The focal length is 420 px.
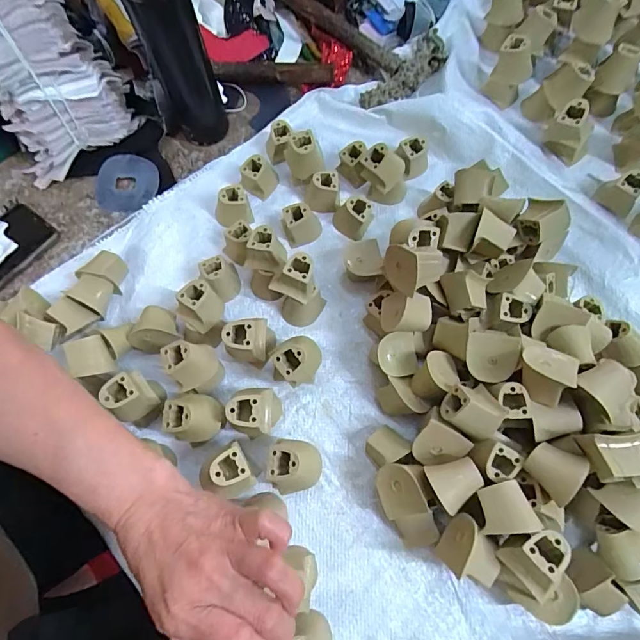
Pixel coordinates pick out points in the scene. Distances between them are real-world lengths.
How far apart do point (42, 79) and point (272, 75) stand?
0.902 feet

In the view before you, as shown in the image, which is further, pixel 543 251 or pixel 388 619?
pixel 543 251

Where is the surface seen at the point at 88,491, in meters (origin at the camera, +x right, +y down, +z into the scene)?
(-0.145, 0.108, 0.262)

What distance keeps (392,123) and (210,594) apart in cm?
54.9

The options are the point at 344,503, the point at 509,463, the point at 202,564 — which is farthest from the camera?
the point at 344,503

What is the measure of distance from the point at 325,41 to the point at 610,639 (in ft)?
2.497

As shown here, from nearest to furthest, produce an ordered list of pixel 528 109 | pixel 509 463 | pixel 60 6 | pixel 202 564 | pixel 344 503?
1. pixel 202 564
2. pixel 509 463
3. pixel 344 503
4. pixel 60 6
5. pixel 528 109

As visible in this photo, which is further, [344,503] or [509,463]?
[344,503]

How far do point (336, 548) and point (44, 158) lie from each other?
579mm

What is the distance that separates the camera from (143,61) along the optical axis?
1.778 ft

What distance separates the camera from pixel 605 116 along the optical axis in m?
0.573

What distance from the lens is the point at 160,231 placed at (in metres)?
0.515

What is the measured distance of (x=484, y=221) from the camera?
41.0 cm

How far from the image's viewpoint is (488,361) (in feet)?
1.287

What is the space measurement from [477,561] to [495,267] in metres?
0.285

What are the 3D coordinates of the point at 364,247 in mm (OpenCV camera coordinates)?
(50, -82, 473)

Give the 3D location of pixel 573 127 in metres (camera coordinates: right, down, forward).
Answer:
(0.299, -0.227, 0.495)

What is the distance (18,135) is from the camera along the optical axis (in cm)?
50.8

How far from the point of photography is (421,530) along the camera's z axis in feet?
1.225

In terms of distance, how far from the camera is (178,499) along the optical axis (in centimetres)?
27.9

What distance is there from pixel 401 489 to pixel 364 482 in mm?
57

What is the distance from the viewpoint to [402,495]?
366mm

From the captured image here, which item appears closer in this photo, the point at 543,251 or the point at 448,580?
the point at 448,580
